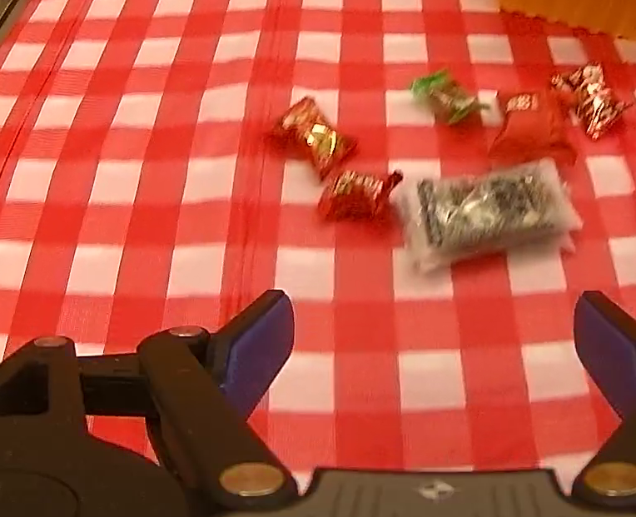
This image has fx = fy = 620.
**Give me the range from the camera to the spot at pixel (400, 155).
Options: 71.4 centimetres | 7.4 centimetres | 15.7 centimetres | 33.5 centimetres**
33.5 centimetres

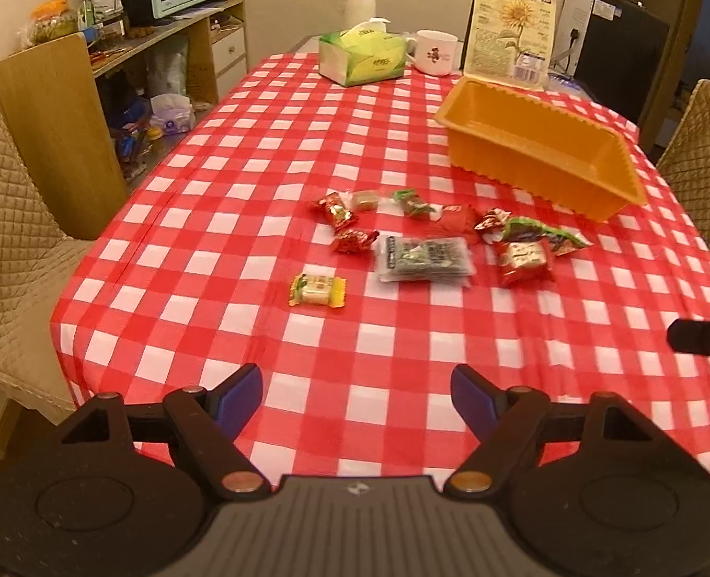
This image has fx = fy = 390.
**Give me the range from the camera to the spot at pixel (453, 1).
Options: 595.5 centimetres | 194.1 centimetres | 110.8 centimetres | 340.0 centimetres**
110.8 centimetres

